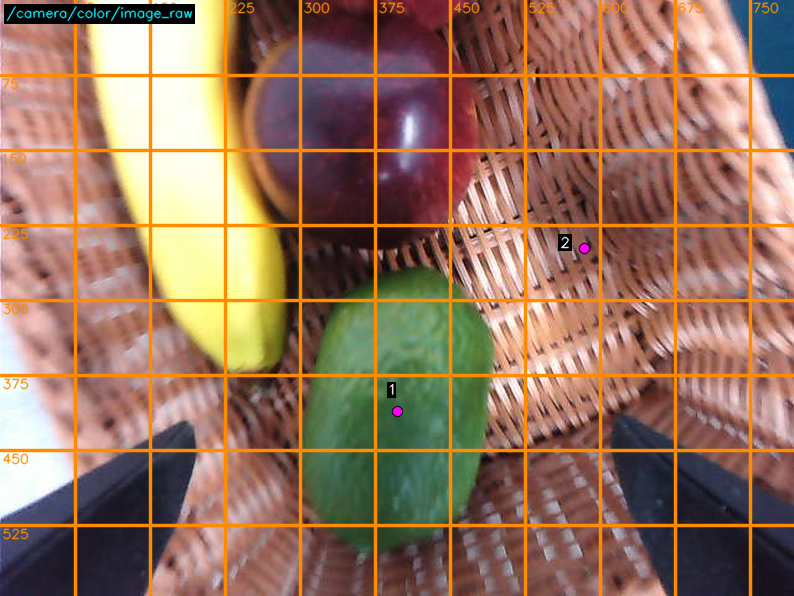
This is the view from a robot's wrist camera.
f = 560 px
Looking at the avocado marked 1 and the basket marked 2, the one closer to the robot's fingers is the avocado.
